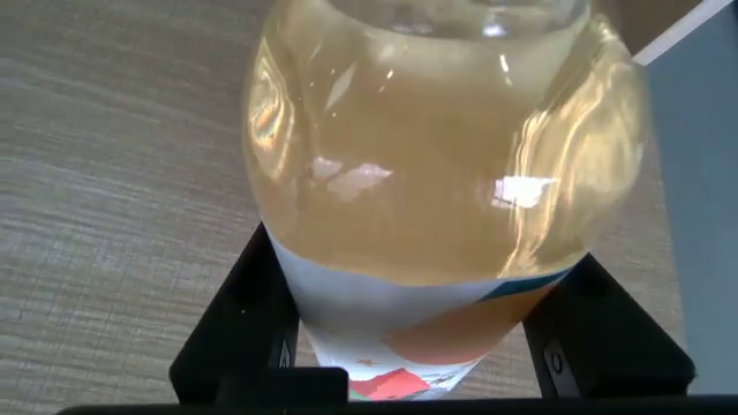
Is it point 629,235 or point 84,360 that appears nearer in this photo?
point 84,360

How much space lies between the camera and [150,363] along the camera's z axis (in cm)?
16.9

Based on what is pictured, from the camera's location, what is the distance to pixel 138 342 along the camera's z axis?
170 mm

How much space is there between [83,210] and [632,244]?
0.316 m

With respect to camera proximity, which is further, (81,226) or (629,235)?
(629,235)

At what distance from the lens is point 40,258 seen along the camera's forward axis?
17.1 centimetres

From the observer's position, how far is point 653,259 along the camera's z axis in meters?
0.239

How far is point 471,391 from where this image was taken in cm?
19.1

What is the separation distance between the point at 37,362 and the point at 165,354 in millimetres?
50

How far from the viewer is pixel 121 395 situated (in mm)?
162

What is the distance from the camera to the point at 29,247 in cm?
17.1

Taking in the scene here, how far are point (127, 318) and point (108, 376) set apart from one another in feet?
0.081

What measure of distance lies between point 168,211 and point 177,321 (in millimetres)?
54

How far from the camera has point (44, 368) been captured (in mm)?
159

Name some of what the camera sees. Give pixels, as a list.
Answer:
- bottle (427, 150)

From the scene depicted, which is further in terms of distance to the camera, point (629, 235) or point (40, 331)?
point (629, 235)

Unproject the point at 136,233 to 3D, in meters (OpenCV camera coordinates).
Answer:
(-0.113, 0.014, 0.184)

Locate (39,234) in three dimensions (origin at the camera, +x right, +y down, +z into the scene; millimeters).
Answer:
(-152, 14, 174)
